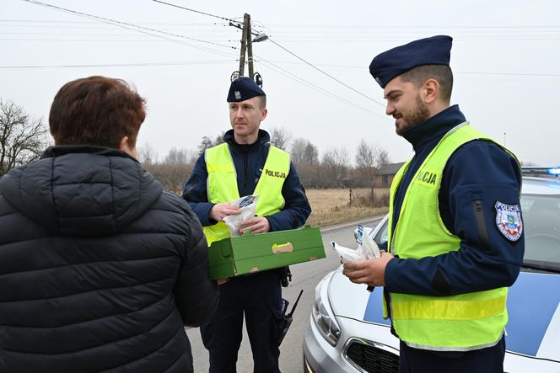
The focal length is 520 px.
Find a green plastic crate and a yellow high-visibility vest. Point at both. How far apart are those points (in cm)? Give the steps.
Green plastic crate: pixel (264, 251), depth ~ 192.4 cm
Yellow high-visibility vest: pixel (433, 242), depth ~ 161.4 cm
Offset in the image plane ~ 53.6 cm
Depth offset = 192.4 - 161.4 = 31.0 cm
Distance = sqrt(offset in the image plane**2 + depth offset**2) = sqrt(53.6**2 + 31.0**2) = 61.9 cm
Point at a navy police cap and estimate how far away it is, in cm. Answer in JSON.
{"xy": [411, 57], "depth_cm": 171.5}
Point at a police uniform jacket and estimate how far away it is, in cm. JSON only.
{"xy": [460, 218], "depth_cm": 151.3}
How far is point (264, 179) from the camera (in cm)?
245.7
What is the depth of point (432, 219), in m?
1.610
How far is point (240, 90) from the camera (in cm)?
252.3
